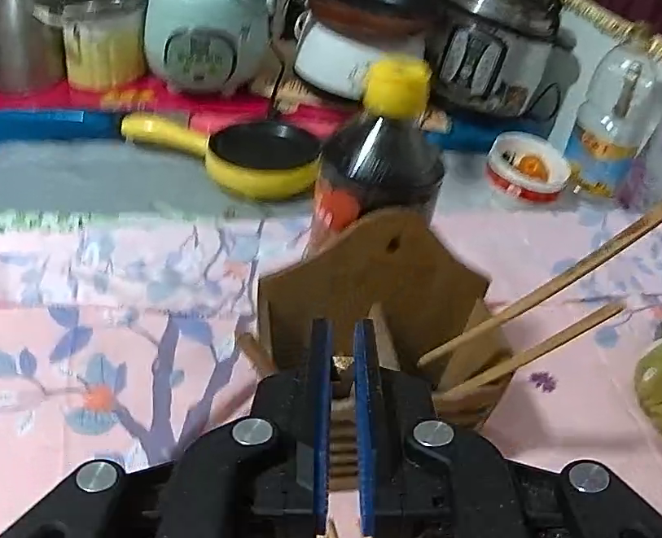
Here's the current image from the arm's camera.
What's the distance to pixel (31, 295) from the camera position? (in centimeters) 41.9 cm
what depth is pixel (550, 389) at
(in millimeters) 422 mm
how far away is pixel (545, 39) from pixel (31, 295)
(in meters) 0.864 m
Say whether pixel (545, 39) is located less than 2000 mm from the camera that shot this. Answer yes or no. Yes
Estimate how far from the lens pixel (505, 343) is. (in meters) 0.291 m
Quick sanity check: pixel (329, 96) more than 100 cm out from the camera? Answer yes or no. No
